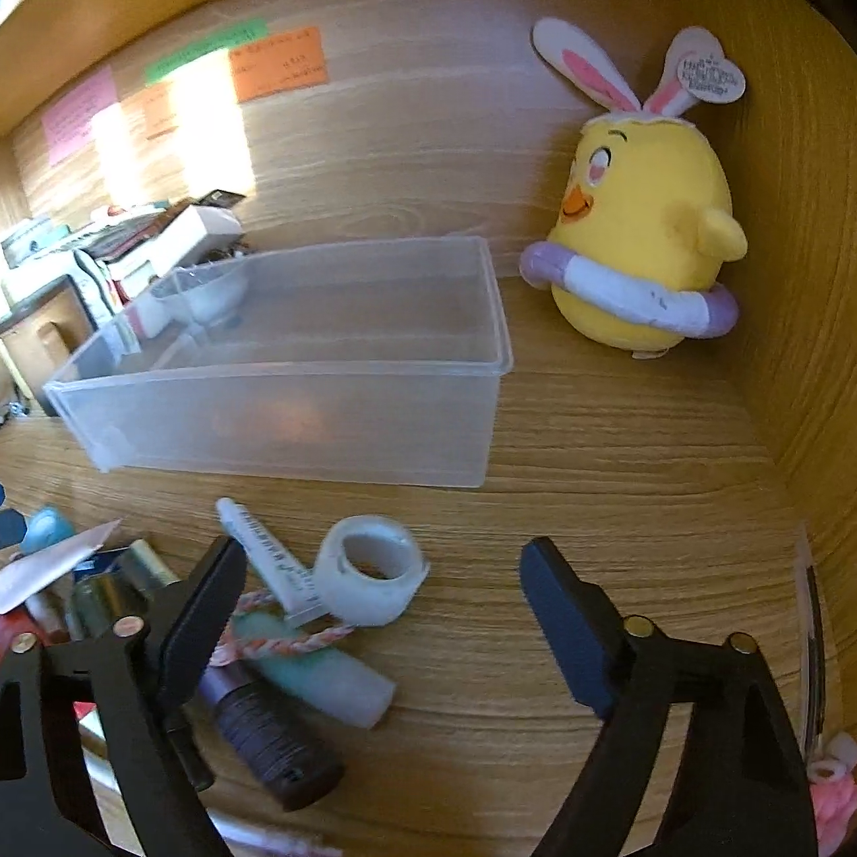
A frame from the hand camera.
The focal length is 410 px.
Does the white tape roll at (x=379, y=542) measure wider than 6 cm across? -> No
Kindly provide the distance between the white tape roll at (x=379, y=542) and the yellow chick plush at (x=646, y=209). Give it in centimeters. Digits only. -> 22.5
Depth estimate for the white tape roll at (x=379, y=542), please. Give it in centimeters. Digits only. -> 15.2
